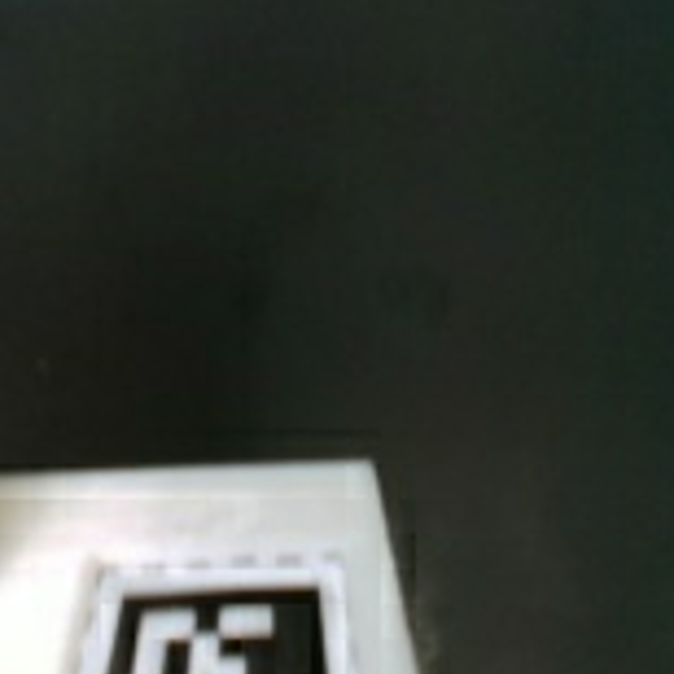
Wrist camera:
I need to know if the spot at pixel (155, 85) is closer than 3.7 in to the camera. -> no
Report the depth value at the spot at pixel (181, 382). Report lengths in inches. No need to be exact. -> 5 in
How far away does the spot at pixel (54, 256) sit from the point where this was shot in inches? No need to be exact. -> 5 in
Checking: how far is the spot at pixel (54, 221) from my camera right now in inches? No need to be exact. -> 5 in
